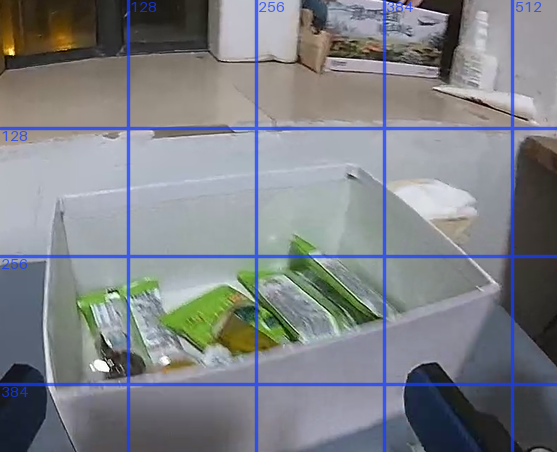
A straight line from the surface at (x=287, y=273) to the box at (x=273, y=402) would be 20.1 cm long.
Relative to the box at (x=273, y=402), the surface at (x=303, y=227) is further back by 20.9 cm.
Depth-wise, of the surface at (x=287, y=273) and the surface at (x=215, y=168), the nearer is the surface at (x=287, y=273).
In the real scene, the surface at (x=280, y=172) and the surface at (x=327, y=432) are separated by 23.1 cm, point to point.
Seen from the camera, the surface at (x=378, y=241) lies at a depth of 40.8 cm.
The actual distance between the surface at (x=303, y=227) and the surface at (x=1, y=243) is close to 35.0 cm.
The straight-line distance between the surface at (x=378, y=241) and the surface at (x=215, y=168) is 20.8 cm.
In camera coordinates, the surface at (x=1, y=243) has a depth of 43.7 cm.
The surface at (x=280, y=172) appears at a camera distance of 40.1 cm.
